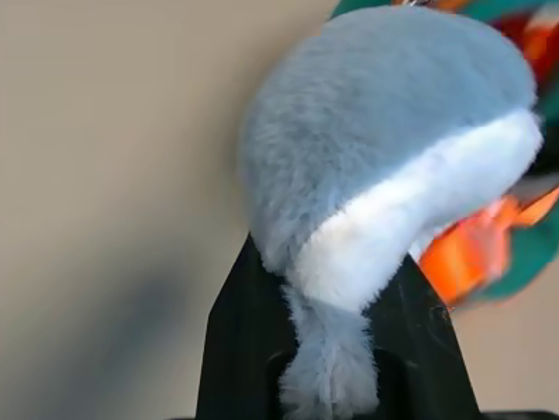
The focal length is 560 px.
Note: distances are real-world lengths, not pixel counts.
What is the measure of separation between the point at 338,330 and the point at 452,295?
219 mm

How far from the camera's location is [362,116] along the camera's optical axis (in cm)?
8.5

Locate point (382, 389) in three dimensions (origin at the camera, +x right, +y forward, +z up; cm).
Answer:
(1.3, 7.2, -2.3)

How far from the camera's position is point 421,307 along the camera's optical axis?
0.081m

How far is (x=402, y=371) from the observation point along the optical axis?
71 millimetres

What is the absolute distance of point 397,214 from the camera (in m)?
0.083

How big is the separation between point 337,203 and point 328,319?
16 mm

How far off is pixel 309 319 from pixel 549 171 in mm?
290

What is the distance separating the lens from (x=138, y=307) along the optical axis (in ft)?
0.968

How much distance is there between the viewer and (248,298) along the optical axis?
0.083 meters

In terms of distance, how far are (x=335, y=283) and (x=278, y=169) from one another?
0.78 inches

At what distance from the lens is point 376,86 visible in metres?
0.087

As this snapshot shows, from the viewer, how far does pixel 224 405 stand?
7.1 cm

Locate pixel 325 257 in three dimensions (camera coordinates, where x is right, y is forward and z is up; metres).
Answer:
(0.007, 0.080, -0.007)

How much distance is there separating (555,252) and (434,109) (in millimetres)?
278

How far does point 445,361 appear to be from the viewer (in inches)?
2.86

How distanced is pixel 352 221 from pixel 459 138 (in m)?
0.023

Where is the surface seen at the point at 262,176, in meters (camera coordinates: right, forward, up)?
(-0.003, 0.088, 0.005)
